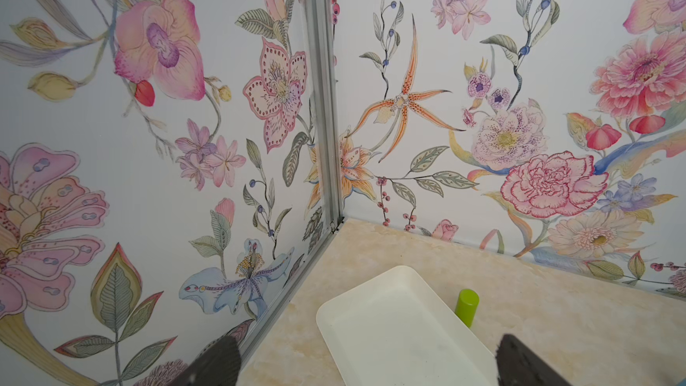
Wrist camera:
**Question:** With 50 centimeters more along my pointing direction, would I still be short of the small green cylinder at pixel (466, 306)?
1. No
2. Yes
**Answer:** 1. No

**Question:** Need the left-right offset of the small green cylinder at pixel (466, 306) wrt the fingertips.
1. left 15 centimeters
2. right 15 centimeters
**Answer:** 2. right 15 centimeters

